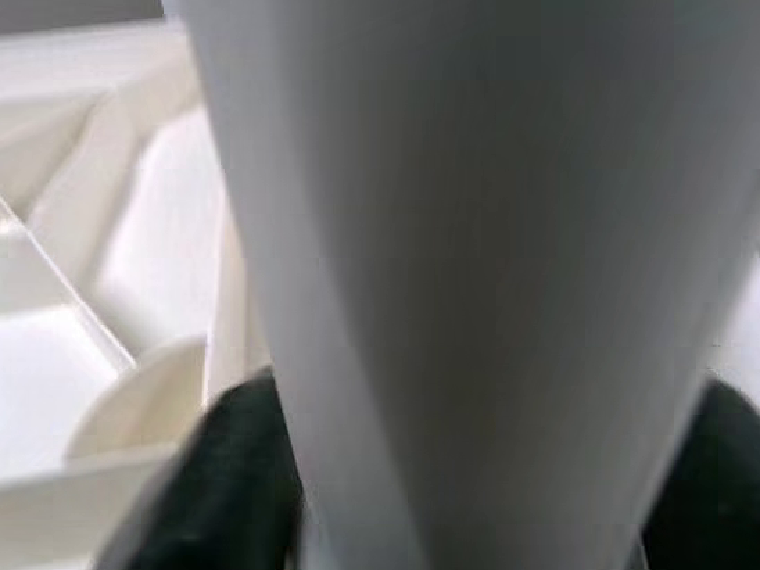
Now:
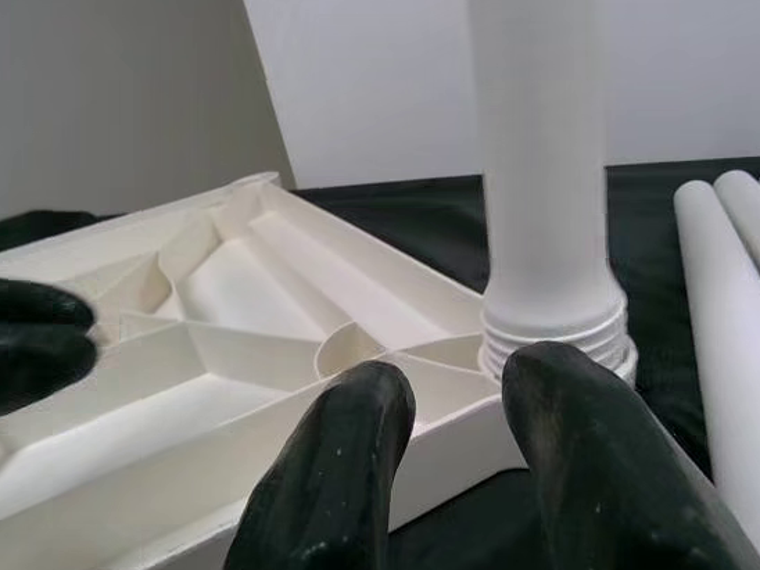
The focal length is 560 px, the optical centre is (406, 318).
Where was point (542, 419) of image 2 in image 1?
on the gripper
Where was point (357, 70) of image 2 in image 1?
out of view
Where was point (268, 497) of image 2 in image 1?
on the gripper
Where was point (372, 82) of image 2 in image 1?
out of view
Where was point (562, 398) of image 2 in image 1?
on the gripper
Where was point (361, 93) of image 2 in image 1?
out of view
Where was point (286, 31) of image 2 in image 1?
out of view
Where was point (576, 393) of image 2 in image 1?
on the gripper
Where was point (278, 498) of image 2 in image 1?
on the gripper
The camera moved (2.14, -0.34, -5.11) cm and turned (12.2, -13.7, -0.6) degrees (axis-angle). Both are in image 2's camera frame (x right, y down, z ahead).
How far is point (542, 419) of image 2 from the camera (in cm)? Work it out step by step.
In image 1: it moves with the camera, so can't triangulate
Depth ≈ 8.0 cm
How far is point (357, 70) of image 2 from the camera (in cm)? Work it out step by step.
In image 1: out of view, so can't triangulate
Depth ≈ 52.7 cm
